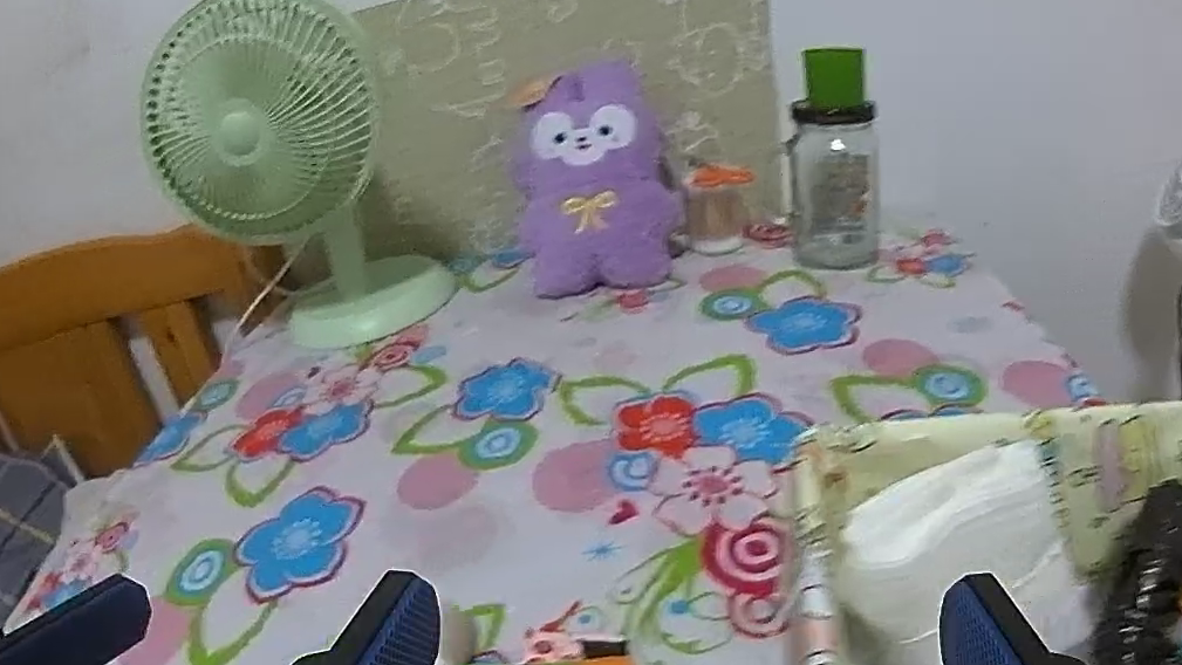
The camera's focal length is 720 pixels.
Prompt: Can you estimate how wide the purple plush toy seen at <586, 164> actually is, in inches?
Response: 5.0 in

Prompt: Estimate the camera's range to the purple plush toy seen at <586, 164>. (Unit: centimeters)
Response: 58.7 cm

